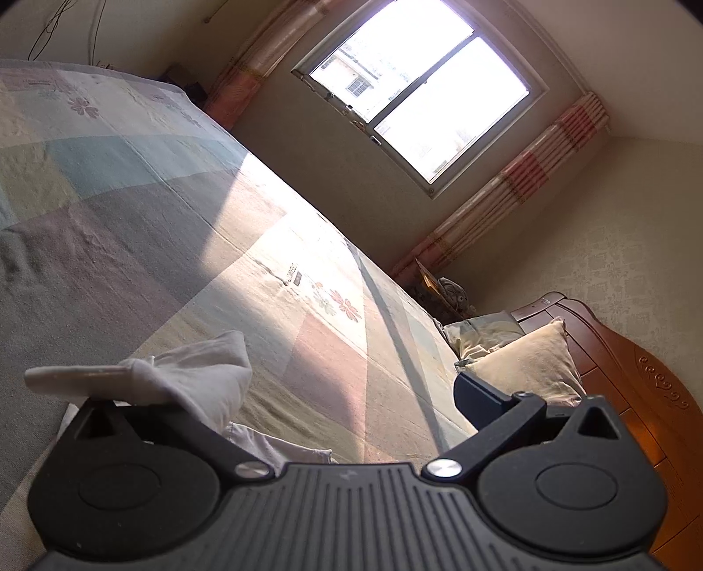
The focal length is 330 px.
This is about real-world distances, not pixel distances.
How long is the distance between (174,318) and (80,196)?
0.813 feet

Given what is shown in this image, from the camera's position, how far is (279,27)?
1564 millimetres

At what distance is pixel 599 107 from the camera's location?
5.605 feet

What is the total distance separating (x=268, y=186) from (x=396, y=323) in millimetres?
643

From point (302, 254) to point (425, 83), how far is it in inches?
77.98

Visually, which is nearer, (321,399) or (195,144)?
(321,399)

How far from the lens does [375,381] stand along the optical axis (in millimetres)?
653

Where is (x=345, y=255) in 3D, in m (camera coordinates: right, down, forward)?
(-0.013, -0.149, 1.180)

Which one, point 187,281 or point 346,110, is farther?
point 346,110

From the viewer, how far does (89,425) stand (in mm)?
64

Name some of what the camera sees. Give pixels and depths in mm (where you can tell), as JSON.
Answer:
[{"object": "sleeve", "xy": [189, 378]}, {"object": "window", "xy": [421, 96]}, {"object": "wooden headboard", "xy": [624, 365], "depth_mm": 922}]

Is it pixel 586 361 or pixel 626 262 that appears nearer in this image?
pixel 586 361

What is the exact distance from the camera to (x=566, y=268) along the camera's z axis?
166.3 cm

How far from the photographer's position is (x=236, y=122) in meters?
1.961

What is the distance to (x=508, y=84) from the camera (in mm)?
1933

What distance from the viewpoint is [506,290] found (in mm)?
2034

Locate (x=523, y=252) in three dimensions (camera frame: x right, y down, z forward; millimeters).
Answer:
(1271, -326, 2124)

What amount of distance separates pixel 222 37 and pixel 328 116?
3.203 ft
